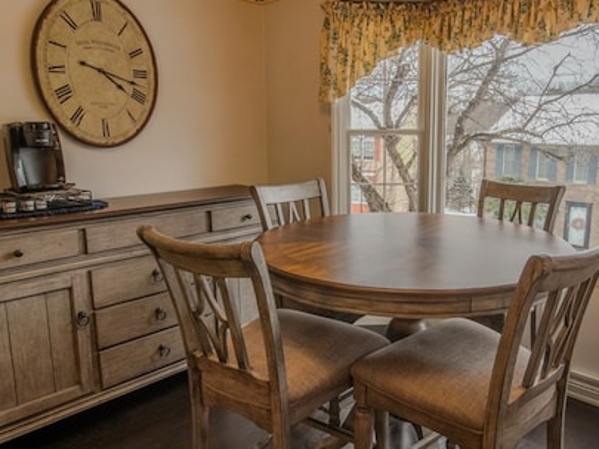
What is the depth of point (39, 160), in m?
2.186
